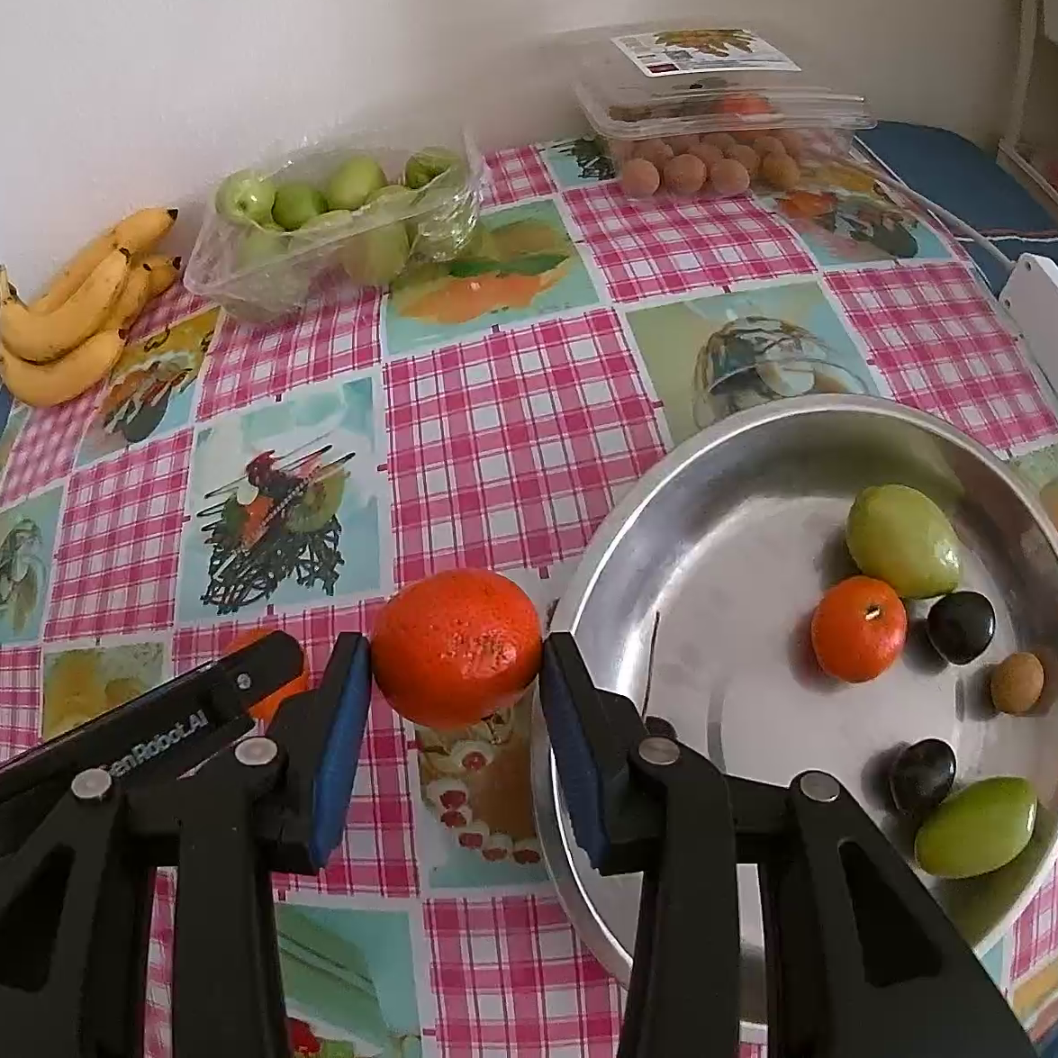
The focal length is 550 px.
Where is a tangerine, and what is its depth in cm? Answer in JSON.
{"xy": [459, 637], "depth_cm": 10.8}
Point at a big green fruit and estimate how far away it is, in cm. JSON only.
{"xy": [899, 535], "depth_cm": 14.3}
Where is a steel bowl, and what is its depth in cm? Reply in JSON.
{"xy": [689, 601], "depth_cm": 18.7}
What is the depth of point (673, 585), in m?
0.190
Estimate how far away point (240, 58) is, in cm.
27.5
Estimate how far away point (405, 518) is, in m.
0.238
